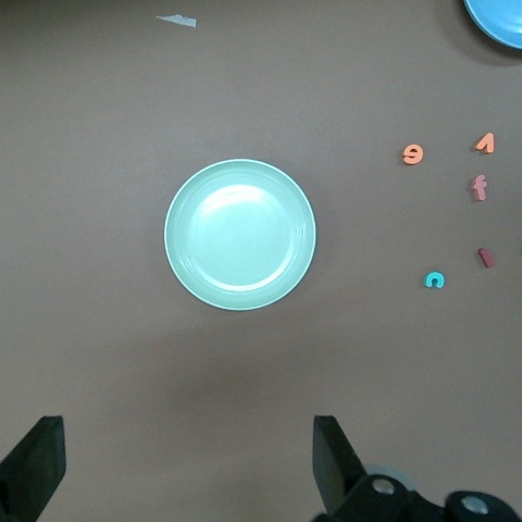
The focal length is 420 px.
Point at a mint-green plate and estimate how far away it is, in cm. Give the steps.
Pixel: (240, 220)
Edge pixels: (187, 181), (293, 287)
Apparent size = sqrt((293 - 187)**2 + (287 - 181)**2) = 150 px
Actual size ~ 19.7 cm
Depth = focal length * actual size / apparent size = 420 * 19.7 / 150 = 55.2 cm
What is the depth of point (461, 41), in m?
0.546
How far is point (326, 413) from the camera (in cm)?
59.4
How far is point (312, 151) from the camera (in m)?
0.561
